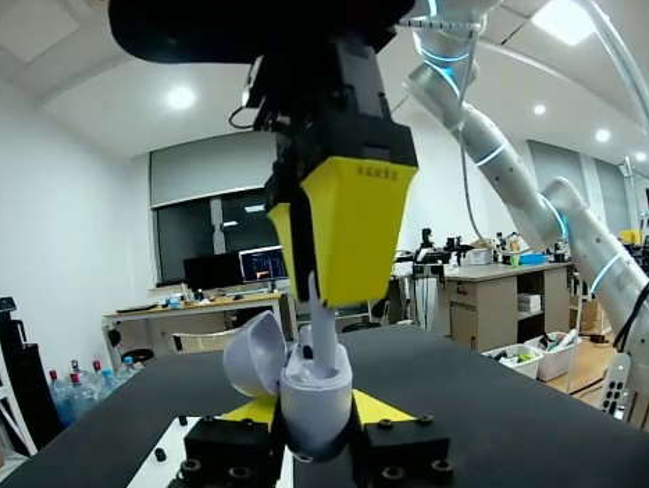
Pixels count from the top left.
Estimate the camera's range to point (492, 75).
1.98 m
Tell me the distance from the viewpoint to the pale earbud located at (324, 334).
0.09 m
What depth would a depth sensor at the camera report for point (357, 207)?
0.07 m
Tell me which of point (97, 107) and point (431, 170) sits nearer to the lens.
Point (97, 107)
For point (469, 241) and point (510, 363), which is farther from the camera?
Point (469, 241)
